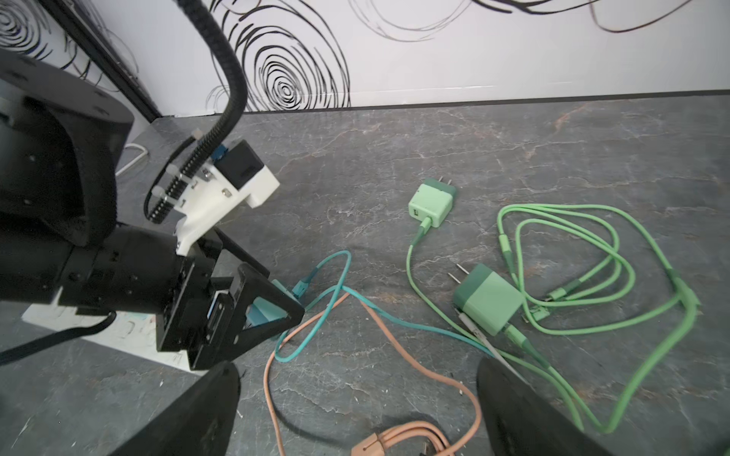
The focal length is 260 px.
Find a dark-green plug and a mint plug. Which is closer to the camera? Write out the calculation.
Dark-green plug: pixel (487, 300), depth ≈ 22.4 cm
Mint plug: pixel (430, 205), depth ≈ 29.5 cm
Depths: 22.4 < 29.5
Answer: dark-green plug
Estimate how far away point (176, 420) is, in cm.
6.7
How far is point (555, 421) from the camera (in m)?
0.064
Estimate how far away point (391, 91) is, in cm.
48.5
